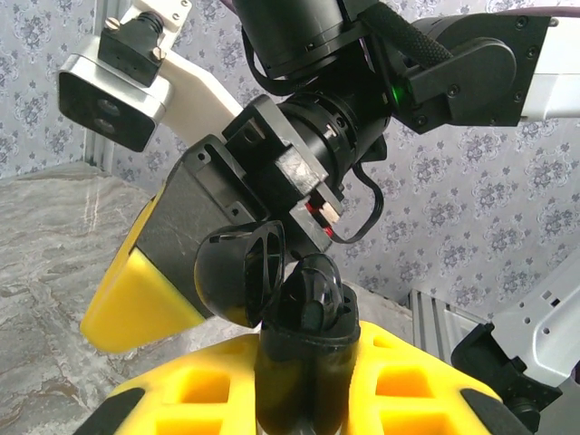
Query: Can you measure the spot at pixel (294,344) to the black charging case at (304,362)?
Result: Straight line: 0.4 cm.
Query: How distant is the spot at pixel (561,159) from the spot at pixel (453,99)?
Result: It comes to 49.8 cm.
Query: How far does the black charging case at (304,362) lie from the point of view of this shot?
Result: The camera is 6.4 cm from the black charging case at (304,362).
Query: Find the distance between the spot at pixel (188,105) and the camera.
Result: Its depth is about 16.6 cm.
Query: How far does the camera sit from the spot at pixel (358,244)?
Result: About 69.5 cm.
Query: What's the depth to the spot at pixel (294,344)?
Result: It's 6.3 cm away.
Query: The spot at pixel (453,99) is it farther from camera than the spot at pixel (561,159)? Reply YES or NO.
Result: NO.
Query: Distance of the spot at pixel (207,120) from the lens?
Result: Around 16.7 cm.
